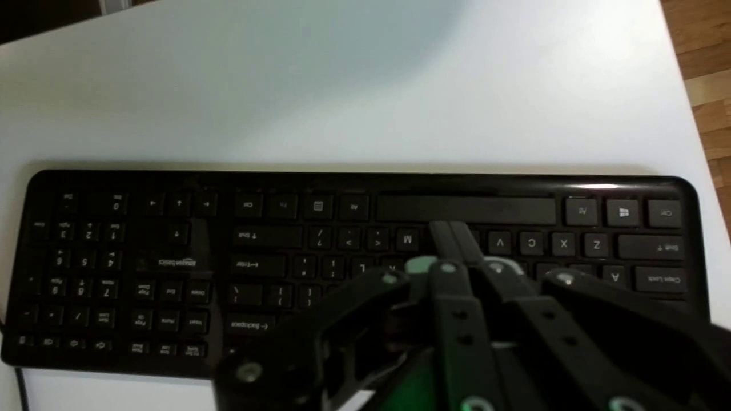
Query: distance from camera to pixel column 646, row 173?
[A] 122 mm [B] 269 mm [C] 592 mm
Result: B
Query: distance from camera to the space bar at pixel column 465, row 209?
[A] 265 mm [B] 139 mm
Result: A
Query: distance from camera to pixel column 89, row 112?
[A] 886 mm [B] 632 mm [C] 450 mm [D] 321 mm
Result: D
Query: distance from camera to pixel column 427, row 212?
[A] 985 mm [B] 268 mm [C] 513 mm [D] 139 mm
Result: B
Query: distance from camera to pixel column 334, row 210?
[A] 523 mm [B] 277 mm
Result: B
